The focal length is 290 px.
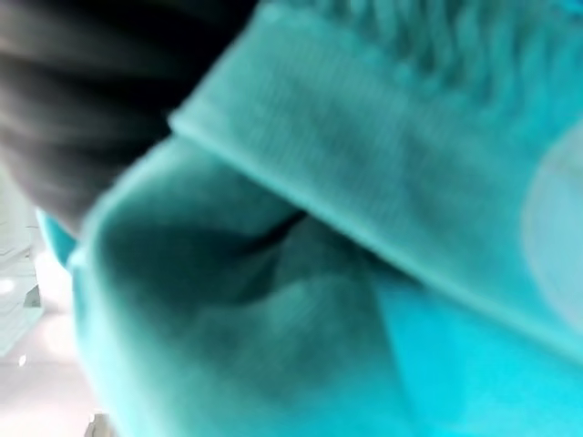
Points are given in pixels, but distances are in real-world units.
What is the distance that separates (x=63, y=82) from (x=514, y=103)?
7.5 centimetres

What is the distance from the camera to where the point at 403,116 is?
4.1 centimetres

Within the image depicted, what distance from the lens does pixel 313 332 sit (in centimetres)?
4.3

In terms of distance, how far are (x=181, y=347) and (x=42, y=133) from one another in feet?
0.19

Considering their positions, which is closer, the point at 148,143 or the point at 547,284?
the point at 547,284

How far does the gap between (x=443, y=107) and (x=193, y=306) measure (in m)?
0.05

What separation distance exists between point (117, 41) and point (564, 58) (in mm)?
65

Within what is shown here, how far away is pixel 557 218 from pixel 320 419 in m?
0.04

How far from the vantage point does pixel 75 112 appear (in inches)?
2.43

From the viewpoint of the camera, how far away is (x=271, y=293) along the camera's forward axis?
45mm

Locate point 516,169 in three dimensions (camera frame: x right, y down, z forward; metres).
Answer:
(0.033, -0.009, 0.041)

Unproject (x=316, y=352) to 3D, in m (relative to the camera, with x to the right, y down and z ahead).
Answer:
(0.006, 0.018, 0.043)

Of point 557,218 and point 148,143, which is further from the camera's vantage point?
point 148,143

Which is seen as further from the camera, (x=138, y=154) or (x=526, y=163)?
(x=138, y=154)

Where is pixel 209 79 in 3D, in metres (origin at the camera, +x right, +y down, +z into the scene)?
(-0.010, -0.022, 0.042)

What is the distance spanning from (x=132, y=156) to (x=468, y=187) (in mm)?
66

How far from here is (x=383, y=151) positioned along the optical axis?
4.2 cm

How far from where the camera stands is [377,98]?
0.135ft

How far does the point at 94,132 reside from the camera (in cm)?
6.5

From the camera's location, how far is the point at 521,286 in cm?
4.1

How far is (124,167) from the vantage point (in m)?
0.07
